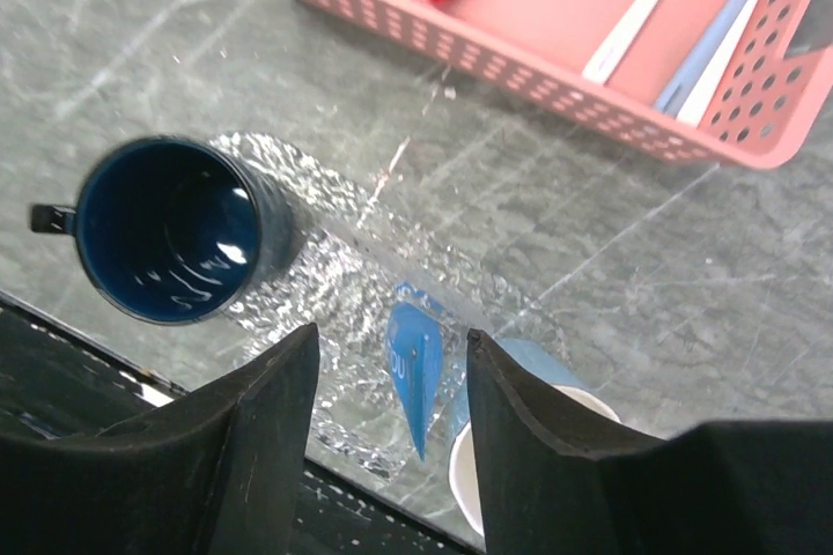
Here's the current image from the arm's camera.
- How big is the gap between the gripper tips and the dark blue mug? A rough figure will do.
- Looks like 8 inches.
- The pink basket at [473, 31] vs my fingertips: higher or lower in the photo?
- The pink basket at [473, 31] is higher in the photo.
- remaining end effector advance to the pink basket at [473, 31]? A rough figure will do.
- About 6 inches.
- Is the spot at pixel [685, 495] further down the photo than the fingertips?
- Yes.
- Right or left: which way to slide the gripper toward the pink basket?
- Right, judging by the image.
